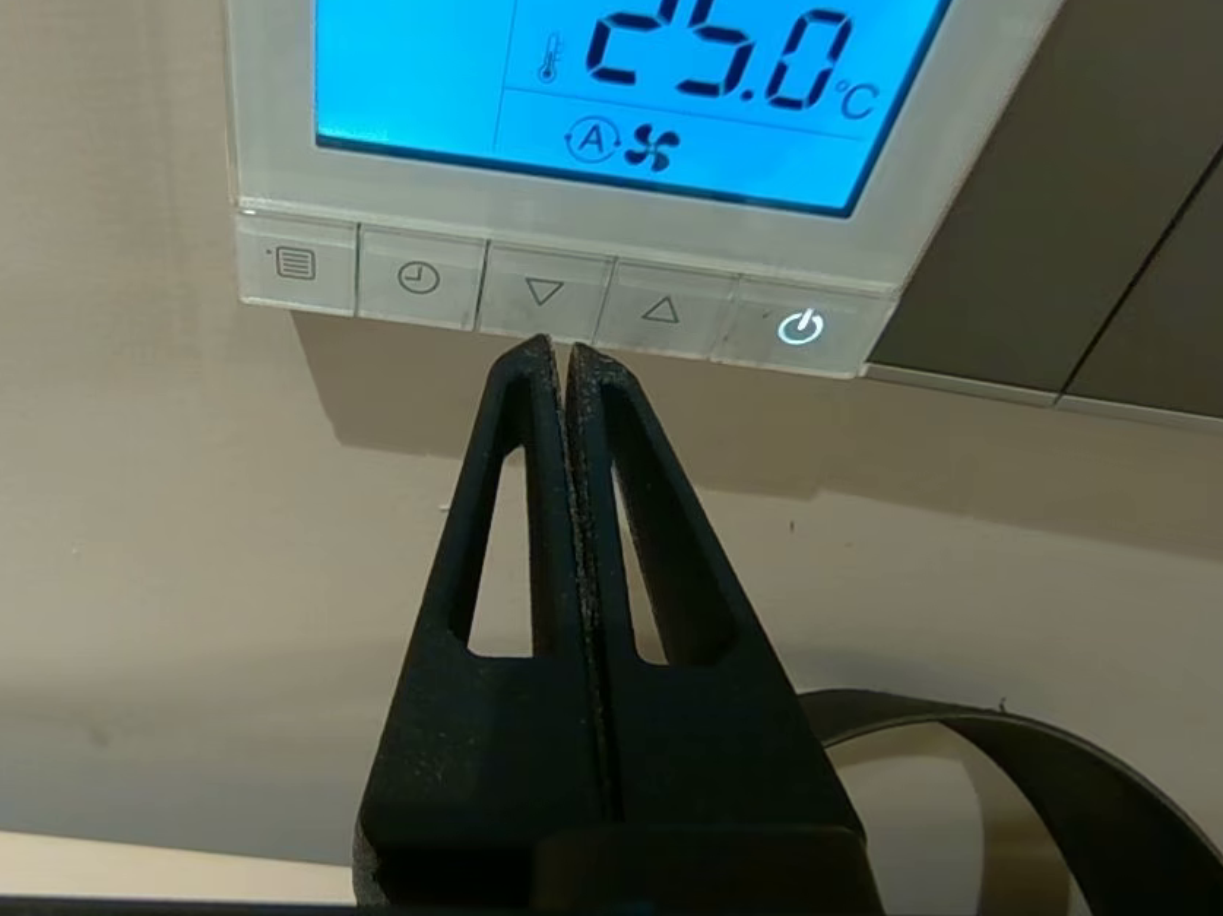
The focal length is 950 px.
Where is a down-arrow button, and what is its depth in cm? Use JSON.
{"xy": [542, 291], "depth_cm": 12.2}
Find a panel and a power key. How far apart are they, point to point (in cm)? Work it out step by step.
Panel: at (950, 155), depth ~ 10.7 cm
Power key: at (799, 327), depth ~ 12.4 cm
Gap across the image ~ 2.1 cm
Depth gap = 12.4 - 10.7 = 1.7 cm
Distance = sqrt(gap across the image**2 + depth gap**2) = sqrt(2.1**2 + 1.7**2) = 2.7 cm
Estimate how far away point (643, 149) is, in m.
0.109
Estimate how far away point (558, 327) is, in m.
0.126
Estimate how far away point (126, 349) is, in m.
0.156
